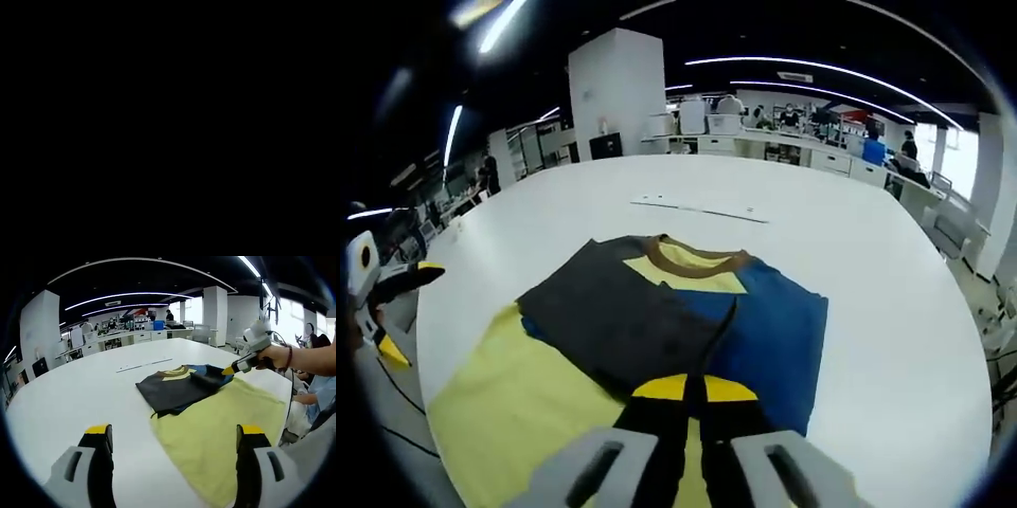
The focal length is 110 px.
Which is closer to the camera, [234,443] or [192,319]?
[234,443]

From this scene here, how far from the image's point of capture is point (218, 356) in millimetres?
630

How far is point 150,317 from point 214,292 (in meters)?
3.004

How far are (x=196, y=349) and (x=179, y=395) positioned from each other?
21.79 inches

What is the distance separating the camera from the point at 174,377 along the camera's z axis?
399 mm

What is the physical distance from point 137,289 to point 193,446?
5.777 metres

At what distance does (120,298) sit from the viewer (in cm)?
419.0

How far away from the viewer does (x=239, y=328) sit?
390.7 centimetres

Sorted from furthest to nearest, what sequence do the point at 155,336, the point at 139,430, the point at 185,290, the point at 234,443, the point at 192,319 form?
the point at 192,319, the point at 185,290, the point at 155,336, the point at 139,430, the point at 234,443

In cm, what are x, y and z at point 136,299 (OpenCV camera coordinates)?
(-216.1, -479.9, 509.9)

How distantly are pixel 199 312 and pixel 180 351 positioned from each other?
5327 mm

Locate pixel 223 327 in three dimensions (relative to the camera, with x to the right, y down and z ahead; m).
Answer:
(2.104, -2.158, 3.912)

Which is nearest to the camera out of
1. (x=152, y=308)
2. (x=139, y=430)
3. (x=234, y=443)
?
(x=234, y=443)

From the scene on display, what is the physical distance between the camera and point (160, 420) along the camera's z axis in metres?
0.231

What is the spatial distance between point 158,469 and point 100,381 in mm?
397

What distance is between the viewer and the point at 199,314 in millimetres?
4790

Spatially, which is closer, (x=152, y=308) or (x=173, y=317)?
(x=173, y=317)

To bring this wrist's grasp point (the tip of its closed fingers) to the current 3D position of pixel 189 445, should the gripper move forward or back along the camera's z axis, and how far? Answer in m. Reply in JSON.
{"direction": "forward", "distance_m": 0.052}

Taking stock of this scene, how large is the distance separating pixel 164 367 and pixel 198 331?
106.40 inches

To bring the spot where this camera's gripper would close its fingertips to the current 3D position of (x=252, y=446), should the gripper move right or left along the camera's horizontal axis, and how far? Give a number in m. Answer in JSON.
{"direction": "right", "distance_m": 0.064}

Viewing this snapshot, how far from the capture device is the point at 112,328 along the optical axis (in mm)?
4571

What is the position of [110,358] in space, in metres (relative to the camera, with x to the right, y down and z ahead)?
(-0.416, -0.139, 0.648)

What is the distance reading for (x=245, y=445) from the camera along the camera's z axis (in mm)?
65

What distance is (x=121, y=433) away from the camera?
19.5cm

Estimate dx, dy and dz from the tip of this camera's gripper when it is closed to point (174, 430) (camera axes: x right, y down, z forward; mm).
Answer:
(7, 53, 85)

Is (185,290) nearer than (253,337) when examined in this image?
No

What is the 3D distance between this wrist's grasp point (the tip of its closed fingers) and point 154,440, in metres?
0.098
